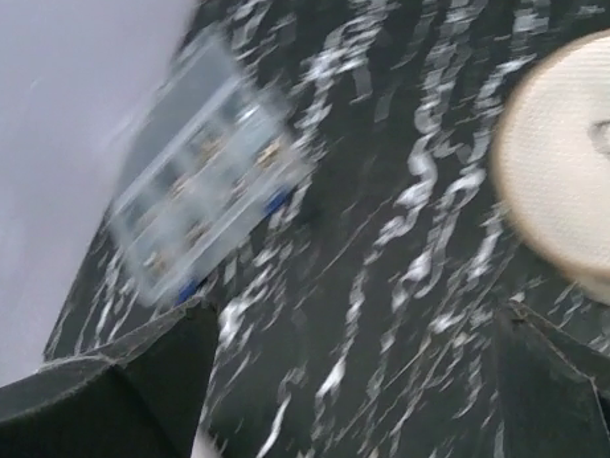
Compute the depth of the surface at column 32, row 9 in camera coordinates.
63.6 cm.
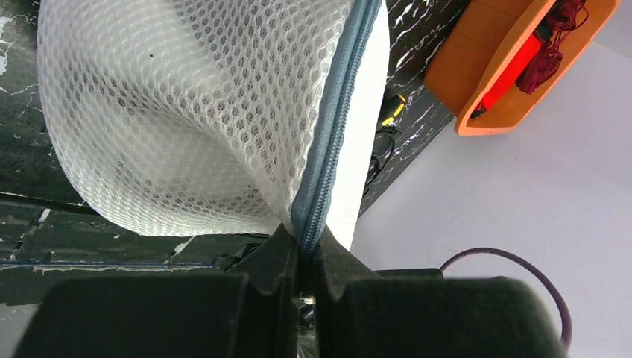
Compute the depth of the surface at column 464, row 174 in camera coordinates.
75.7 cm.
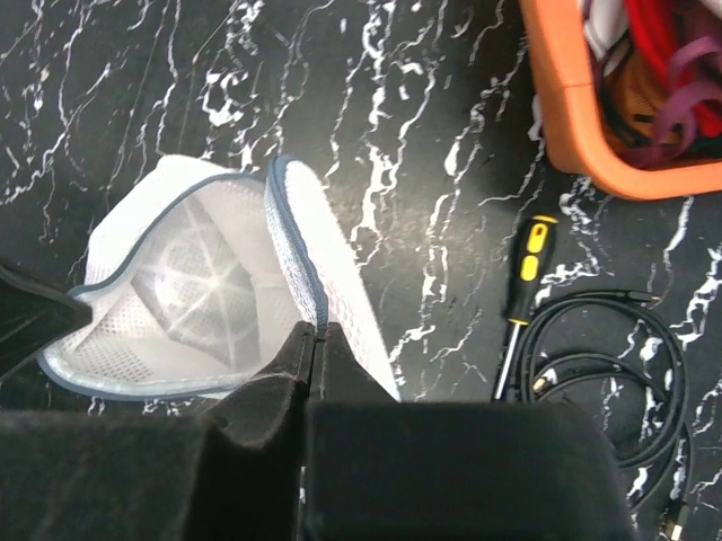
Compute the depth of the surface at column 494, row 187 in camera coordinates.
39.2 cm.
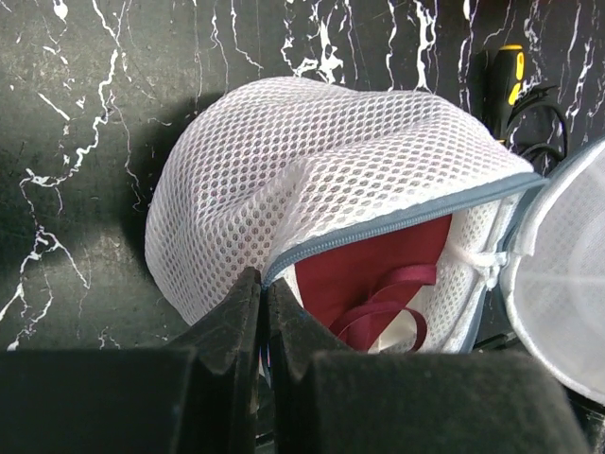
Compute the depth of the surface at column 42, row 214 in camera coordinates.
19.3 cm.
